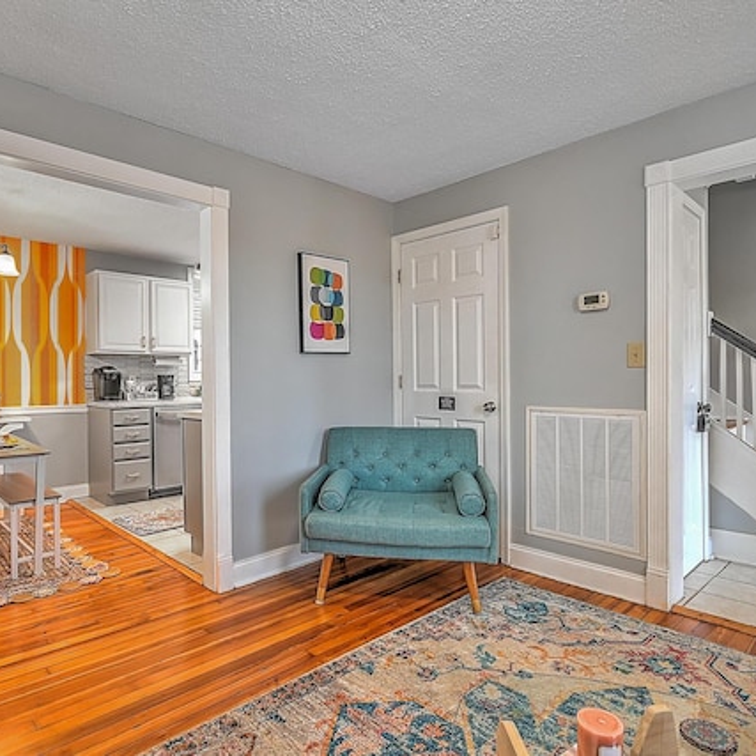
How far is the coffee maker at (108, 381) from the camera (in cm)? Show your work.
Endpoints: (108, 365), (108, 401)
Actual span ≈ 34.8 cm
Span in pixels = 401 - 365 = 36 px
Focal length ≈ 550 px
Distance = focal length * actual span / span in pixels = 550 * 34.8 / 36 = 531.7 cm
